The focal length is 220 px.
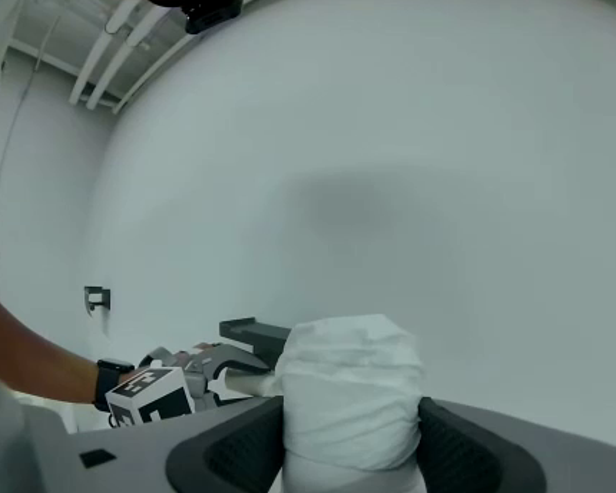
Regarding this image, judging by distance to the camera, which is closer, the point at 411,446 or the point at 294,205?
the point at 411,446

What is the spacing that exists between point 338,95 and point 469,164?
28.3 centimetres

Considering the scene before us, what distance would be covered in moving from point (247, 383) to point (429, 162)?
0.438m

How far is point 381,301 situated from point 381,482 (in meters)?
0.264

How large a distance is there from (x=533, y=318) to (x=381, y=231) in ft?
0.857

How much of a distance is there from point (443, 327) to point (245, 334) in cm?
29.3

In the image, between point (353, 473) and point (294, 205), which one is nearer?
point (353, 473)

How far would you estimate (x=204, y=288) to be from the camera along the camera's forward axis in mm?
495

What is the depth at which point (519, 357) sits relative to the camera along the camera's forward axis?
187mm

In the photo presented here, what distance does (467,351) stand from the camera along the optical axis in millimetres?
226

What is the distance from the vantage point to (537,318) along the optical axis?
18.5 cm

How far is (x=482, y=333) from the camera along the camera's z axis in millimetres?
222

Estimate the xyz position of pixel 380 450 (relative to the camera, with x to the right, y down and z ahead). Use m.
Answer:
(0.023, 0.074, 0.055)

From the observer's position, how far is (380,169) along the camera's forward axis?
33.3cm

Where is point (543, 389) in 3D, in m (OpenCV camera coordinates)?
(0.334, 0.194, 0.154)

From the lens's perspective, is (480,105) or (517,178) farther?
(480,105)

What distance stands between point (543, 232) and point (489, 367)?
214 millimetres

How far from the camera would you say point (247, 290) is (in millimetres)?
427

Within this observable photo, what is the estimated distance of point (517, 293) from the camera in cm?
20.7

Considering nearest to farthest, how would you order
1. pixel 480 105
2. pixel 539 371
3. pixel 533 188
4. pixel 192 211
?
pixel 539 371 → pixel 533 188 → pixel 480 105 → pixel 192 211

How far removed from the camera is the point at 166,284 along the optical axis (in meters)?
0.587

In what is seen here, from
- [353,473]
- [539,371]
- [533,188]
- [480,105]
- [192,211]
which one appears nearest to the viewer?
[353,473]

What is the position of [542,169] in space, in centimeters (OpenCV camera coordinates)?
(34.1, -13.9, 21.3)
